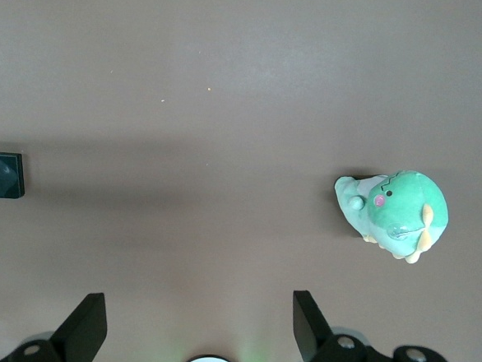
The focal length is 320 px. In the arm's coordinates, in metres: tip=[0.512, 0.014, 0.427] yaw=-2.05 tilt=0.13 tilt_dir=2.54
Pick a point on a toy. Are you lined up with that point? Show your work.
Toy: pixel (396, 211)
Spot straight below the gripper: (216, 156)
Error right in the image ≈ 0.252 m
Error up in the image ≈ -0.052 m
Image right, in the arm's axes = (cos(yaw), sin(yaw)) = (cos(-2.05), sin(-2.05)) = (-0.461, -0.887)
Image up, in the arm's axes = (-sin(yaw), cos(yaw)) = (0.887, -0.461)
Move = error right × image right + error up × image up = 0.252 × (-0.461, -0.887) + (-0.052) × (0.887, -0.461) = (-0.162, -0.200) m
Goal = tip + move = (0.512, 0.014) + (-0.162, -0.200) = (0.350, -0.186) m
Length of the move = √((-0.162)² + (-0.200)²) = 0.257 m
Lined up (within 0.02 m)? 0.257 ≥ 0.02, so no
